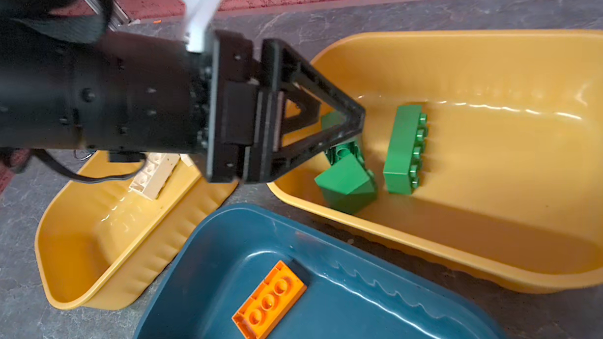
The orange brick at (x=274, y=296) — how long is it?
It measures roughly 6.5 centimetres.

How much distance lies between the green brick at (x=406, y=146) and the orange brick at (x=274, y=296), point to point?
Around 15.9 centimetres.

